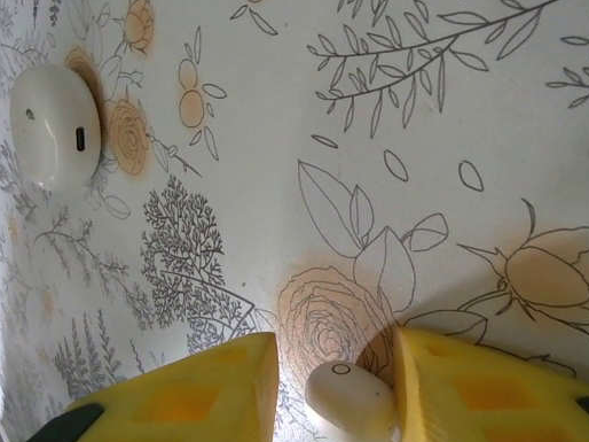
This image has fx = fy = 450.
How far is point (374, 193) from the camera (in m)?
0.094
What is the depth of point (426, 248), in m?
0.088
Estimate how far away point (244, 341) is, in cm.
8.4
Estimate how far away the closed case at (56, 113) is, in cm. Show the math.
True span ≈ 4.9 cm
Edge pixels: (56, 64), (56, 192)
Span in pixels = 192 − 64 = 128 px
Distance = focal length × true span ÷ span in pixels = 450 × 4.9 ÷ 128 = 17.2 cm
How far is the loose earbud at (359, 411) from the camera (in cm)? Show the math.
True span ≈ 2.2 cm
Edge pixels: (306, 383), (395, 431)
Span in pixels = √((395 − 306)² + (431 − 383)²) = 101 px
Distance = focal length × true span ÷ span in pixels = 450 × 2.2 ÷ 101 = 9.8 cm
